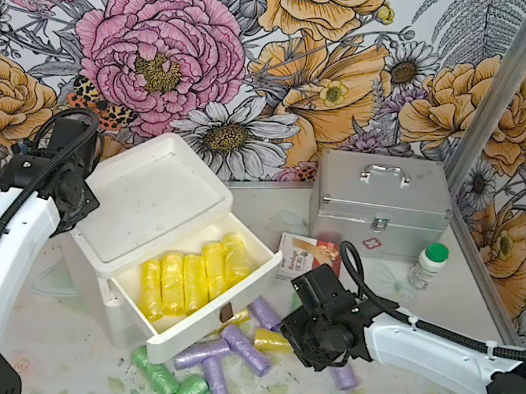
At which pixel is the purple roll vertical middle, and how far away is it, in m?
(213, 370), 0.907 m
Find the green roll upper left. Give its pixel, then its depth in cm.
(162, 377), 89.5 cm
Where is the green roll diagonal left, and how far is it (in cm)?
(192, 391), 88.0 cm
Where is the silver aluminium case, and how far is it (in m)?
(402, 203), 1.003 m
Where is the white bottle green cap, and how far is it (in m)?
(432, 258), 0.984 m
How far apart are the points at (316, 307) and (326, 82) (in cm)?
54.2
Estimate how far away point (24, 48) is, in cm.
100.0
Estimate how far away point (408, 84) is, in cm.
107.0
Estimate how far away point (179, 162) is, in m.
0.945
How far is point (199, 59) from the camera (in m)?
1.018
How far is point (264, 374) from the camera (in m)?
0.924
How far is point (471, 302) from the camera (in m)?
1.043
